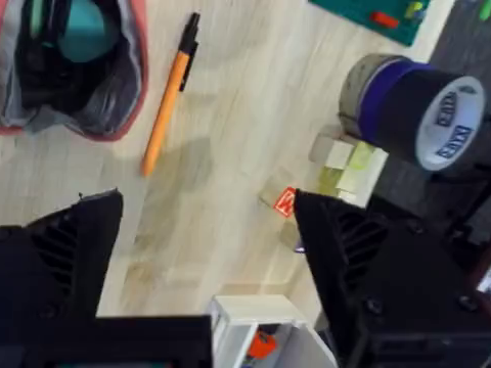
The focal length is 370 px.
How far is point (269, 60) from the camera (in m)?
0.359
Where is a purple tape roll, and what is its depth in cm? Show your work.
Pixel: (376, 105)
Endpoints: (360, 128), (410, 60)
Size in pixels = sqrt((410 - 360)^2 + (128 - 60)^2) = 84 px
True size: about 8.3 cm
Distance from the camera = focal length * true size / size in pixels = 370 * 8.3 / 84 = 36.6 cm
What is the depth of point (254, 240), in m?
0.441
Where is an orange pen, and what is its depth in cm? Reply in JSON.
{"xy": [168, 94], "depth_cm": 32.1}
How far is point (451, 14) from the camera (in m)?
1.687
